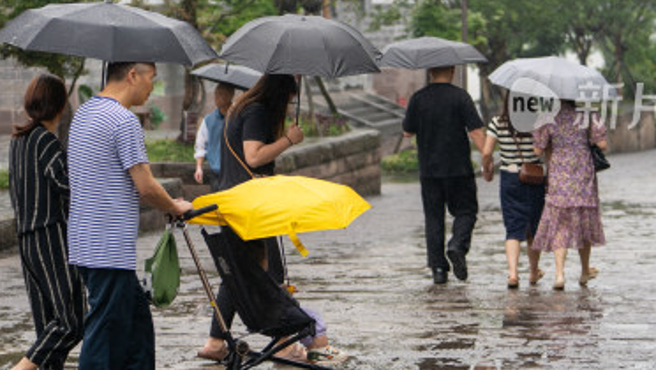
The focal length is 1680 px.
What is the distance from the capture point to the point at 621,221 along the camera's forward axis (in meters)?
20.2

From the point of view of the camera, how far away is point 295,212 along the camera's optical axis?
743 centimetres

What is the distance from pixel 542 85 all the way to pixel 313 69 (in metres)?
3.71

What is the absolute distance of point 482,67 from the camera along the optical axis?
4682cm

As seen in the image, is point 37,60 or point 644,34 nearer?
point 37,60

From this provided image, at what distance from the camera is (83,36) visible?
7561mm

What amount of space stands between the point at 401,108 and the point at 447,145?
1245 inches

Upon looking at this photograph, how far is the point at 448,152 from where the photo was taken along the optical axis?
42.0 feet

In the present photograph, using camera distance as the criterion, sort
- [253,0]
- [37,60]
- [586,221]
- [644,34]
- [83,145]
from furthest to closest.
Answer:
1. [644,34]
2. [253,0]
3. [37,60]
4. [586,221]
5. [83,145]

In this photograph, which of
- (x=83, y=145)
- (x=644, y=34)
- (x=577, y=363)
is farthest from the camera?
(x=644, y=34)

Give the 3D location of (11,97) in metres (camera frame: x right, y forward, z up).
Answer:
(-6.21, 32.69, 1.70)

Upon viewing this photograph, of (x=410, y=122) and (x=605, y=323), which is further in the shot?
(x=410, y=122)

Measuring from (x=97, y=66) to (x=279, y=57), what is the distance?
26176mm

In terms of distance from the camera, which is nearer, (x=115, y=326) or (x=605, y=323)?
(x=115, y=326)

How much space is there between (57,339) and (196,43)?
152 cm

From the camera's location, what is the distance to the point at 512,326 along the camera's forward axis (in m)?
10.7

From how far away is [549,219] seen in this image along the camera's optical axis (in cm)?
1262

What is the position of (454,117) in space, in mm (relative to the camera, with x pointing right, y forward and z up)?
(942, 12722, 510)

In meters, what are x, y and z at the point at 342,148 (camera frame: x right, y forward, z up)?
(0.22, 24.93, 0.53)

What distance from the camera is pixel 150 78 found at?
7478 mm

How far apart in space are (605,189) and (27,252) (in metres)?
21.1

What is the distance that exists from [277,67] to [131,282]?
202 centimetres

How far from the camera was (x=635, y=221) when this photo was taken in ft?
66.3
